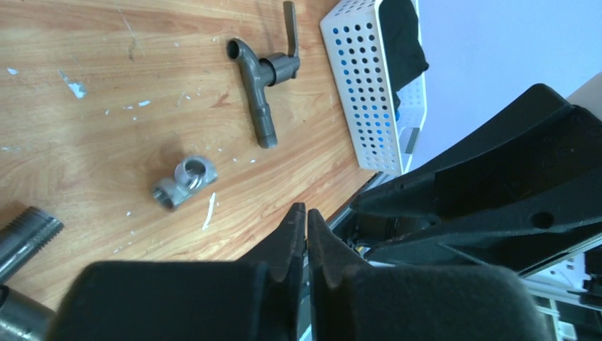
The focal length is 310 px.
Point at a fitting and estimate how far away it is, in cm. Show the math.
Pixel: (195, 173)
Endpoints: (157, 200), (211, 162)
Span in pixels = √((211 − 157)² + (200 − 162)²) = 66 px
Physical span ≈ 4.7 cm
Depth = focal length × physical span / span in pixels = 310 × 4.7 / 66 = 22.1 cm
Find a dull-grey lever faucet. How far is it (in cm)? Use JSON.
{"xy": [266, 71], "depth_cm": 29.2}
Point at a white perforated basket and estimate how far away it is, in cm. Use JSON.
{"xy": [383, 136], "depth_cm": 48.5}
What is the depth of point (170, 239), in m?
0.244
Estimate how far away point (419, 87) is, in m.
0.607
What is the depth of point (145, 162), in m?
0.221
